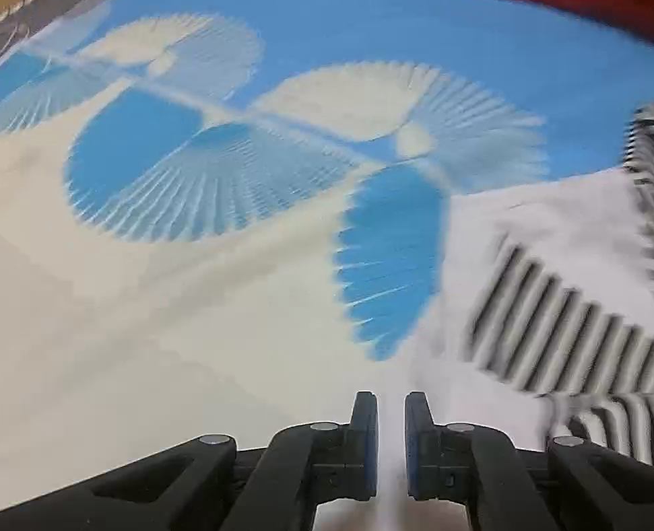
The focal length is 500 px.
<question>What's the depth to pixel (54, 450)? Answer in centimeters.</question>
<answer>About 25.7 cm.</answer>
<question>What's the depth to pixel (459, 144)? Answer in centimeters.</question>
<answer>About 39.7 cm.</answer>
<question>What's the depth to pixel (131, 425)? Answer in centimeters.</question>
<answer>About 26.7 cm.</answer>
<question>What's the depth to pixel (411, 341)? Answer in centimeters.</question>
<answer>About 29.0 cm.</answer>
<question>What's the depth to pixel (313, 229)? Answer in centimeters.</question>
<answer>About 34.7 cm.</answer>
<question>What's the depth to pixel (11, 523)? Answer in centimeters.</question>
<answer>About 5.8 cm.</answer>
